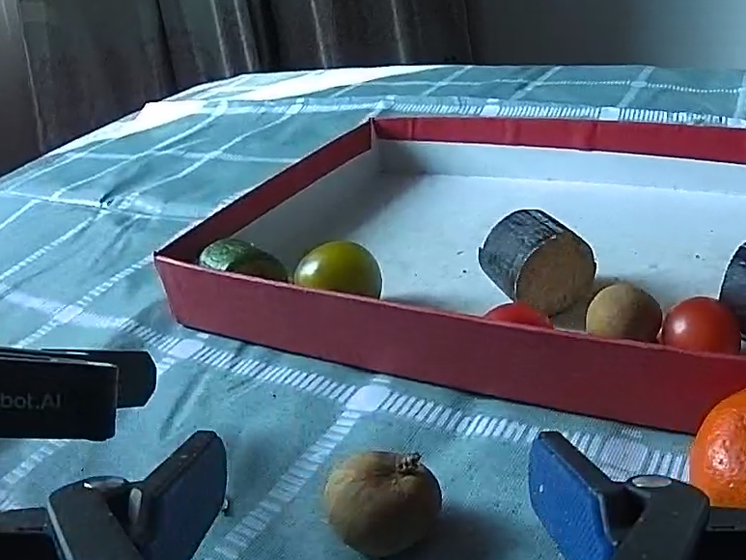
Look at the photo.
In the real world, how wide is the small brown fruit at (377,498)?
2.9 centimeters
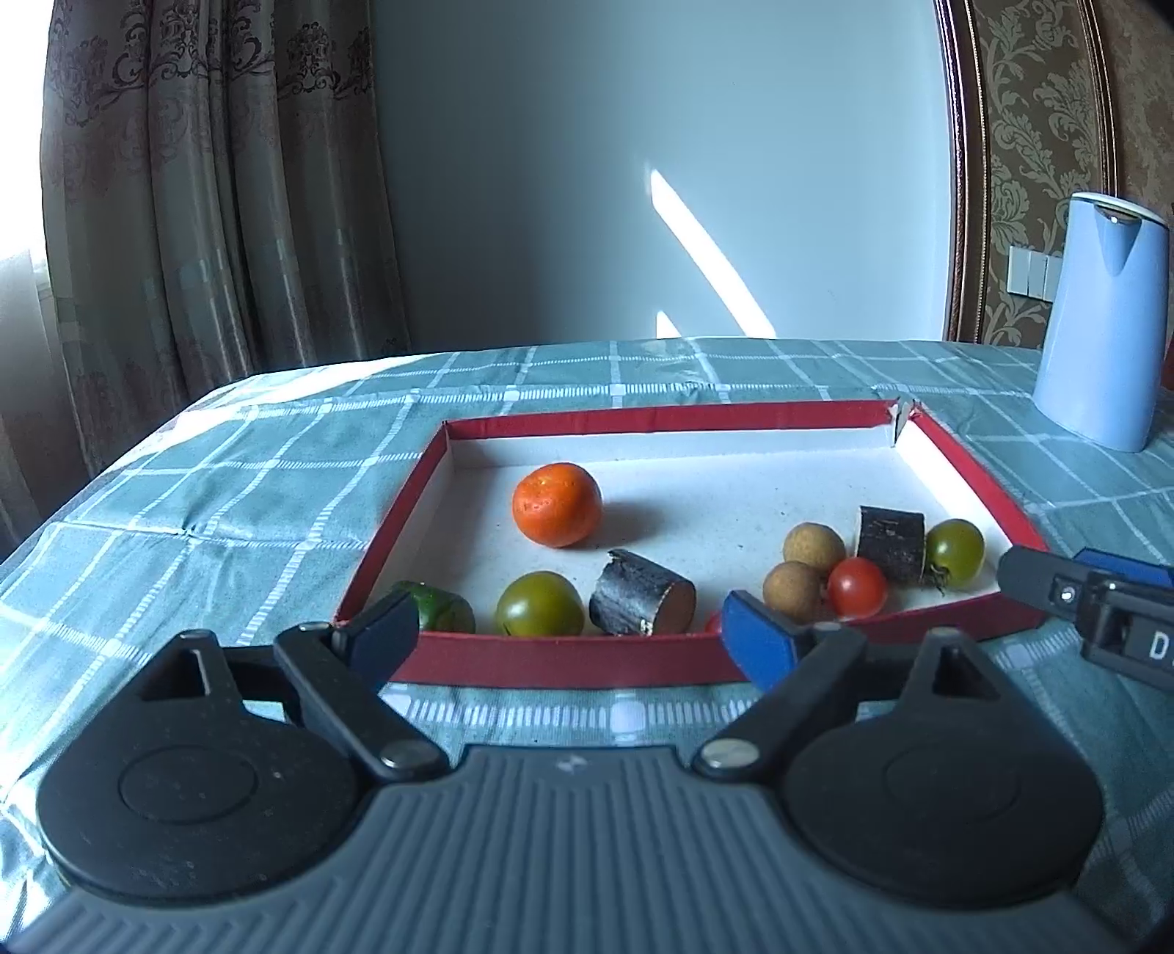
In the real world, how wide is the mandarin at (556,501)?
4.5 centimeters
